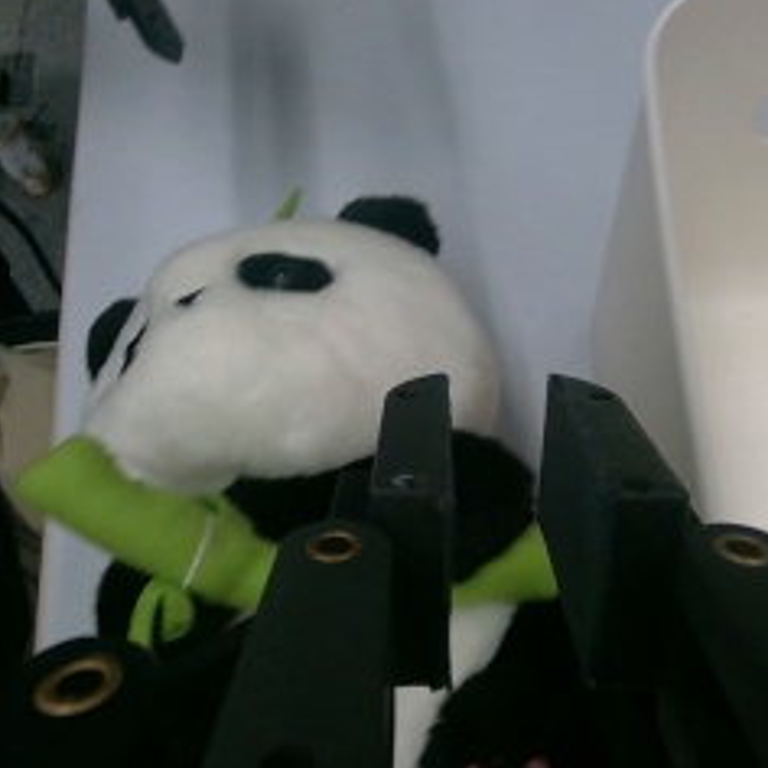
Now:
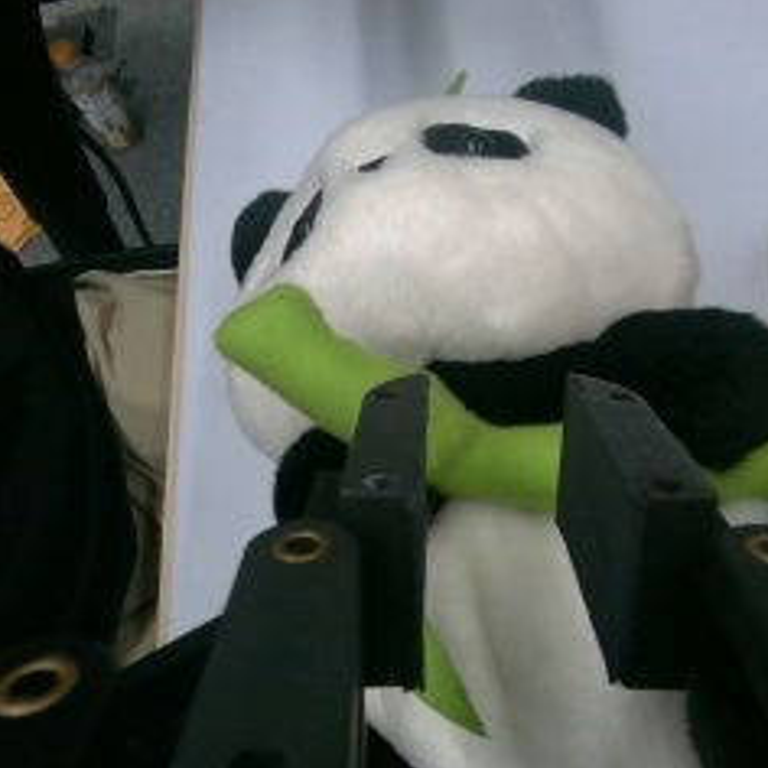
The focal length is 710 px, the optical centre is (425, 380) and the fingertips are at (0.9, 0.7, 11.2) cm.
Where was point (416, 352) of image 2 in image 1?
[224, 472]
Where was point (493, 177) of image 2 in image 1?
[289, 313]
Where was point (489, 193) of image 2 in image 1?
[283, 330]
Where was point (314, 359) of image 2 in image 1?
[101, 503]
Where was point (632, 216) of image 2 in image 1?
[420, 339]
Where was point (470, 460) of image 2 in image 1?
[247, 582]
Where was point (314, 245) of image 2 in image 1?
[134, 374]
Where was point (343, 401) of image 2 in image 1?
[130, 539]
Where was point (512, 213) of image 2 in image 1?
[302, 348]
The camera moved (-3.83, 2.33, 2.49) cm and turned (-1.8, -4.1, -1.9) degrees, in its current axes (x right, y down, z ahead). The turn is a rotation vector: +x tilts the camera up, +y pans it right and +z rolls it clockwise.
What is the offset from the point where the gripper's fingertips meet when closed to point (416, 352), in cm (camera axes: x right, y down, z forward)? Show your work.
Match in image 1: (224, 472)
Lens distortion: small
Corrected for the turn = (224, 472) rotated by (1.8, 4.1, 1.9) degrees = (276, 442)
Shift in x = 276 - 416 = -140 px
Pixels from centre = 276 - 425 = -149 px
Depth = (focal length * move right - pixels from centre * move ahead) / shift = (710 * (-3.83) - (-149) * 2.49) / (-140) = (-2719.3 - (-371.01)) / (-140) = -2348.29 / (-140) = 16.8 cm
Right of the camera = (x - centre x) * depth / focal length = (416 - 425) * 16.8 / 710 = -0.2 cm
Down from the camera = (y - centre y) * depth / focal length = (352 - 380) * 16.8 / 710 = -0.7 cm
Offset = (right, down, depth) - fingertips = (-0.2, -0.7, 16.8) - (0.9, 0.7, 11.2) = (-1.1, -1.4, 5.6) cm
Between the fingers? no
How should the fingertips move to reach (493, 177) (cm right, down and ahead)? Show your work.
Match in image 1: (289, 313)
Lens distortion: small
Corrected for the turn = (289, 313) rotated by (1.8, 4.1, 1.9) degrees = (343, 288)
Shift in x = 343 - 493 = -150 px
Pixels from centre = 343 - 425 = -82 px
Depth = (focal length * move right - pixels from centre * move ahead) / shift = (710 * (-3.83) - (-82) * 2.49) / (-150) = (-2719.3 - (-204.18)) / (-150) = -2515.12 / (-150) = 16.8 cm
Right of the camera = (x - centre x) * depth / focal length = (493 - 425) * 16.8 / 710 = 1.6 cm
Down from the camera = (y - centre y) * depth / focal length = (177 - 380) * 16.8 / 710 = -4.8 cm
Offset = (right, down, depth) - fingertips = (1.6, -4.8, 16.8) - (0.9, 0.7, 11.2) = (0.7, -5.5, 5.6) cm
Between the fingers? no
